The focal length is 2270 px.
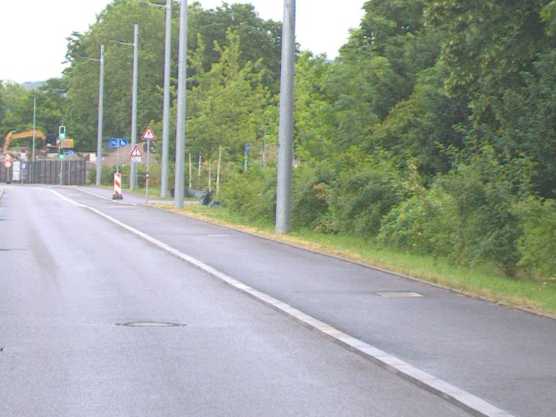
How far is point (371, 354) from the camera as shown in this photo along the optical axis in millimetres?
19545

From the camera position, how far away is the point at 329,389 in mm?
16838

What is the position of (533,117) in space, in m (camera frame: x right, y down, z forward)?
(5.18, -1.82, 45.94)

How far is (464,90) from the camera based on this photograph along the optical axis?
181 feet

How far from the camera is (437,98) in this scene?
59.2 metres

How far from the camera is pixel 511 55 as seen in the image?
49.3 meters

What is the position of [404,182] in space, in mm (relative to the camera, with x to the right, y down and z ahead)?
(2646, -541, 47538)

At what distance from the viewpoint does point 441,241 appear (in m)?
42.0

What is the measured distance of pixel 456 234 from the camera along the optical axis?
39916 mm

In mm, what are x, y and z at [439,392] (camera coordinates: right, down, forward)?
(1158, 1307, 16168)

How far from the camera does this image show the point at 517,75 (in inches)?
1955

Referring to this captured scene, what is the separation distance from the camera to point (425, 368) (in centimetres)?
1804
